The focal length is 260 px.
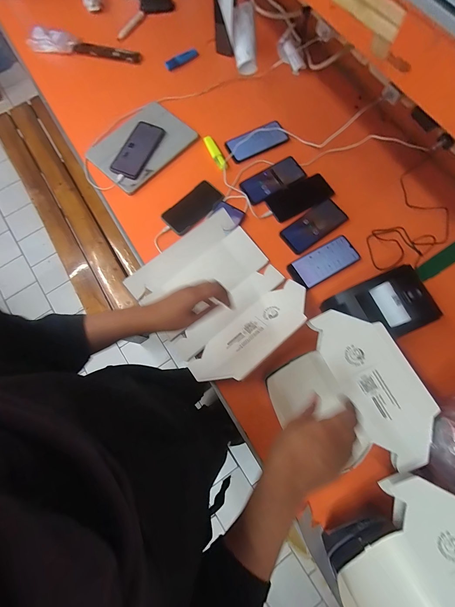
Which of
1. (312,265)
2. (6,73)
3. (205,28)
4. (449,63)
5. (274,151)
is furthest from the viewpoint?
(6,73)

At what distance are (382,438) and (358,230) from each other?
45.1 cm

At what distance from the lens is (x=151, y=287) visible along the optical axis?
565mm

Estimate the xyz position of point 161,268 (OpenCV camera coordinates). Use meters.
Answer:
(-0.149, -0.078, 0.571)

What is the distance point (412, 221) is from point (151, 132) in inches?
27.73

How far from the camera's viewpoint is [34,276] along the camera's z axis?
1.499 m

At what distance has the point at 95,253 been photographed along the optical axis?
39.25 inches

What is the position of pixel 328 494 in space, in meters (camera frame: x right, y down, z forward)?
(0.191, 0.362, 0.484)

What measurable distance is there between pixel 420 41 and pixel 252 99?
0.680m

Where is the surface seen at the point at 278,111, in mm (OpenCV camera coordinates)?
(168, -634, 843)

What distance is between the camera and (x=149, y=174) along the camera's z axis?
0.659m

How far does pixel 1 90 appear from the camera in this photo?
5.991 feet

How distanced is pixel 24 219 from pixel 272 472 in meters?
1.984

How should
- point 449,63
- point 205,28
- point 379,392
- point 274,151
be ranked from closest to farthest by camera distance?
point 449,63
point 379,392
point 274,151
point 205,28

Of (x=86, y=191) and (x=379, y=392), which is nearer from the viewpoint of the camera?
(x=379, y=392)

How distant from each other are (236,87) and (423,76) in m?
0.674

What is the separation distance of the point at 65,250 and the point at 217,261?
751mm

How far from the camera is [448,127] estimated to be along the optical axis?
0.277 m

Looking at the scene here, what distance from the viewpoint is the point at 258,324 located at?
20.55 inches

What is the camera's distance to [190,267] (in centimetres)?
58.8

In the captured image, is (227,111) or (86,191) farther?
(86,191)

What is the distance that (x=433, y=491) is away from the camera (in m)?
0.377

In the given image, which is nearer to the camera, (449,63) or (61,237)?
(449,63)
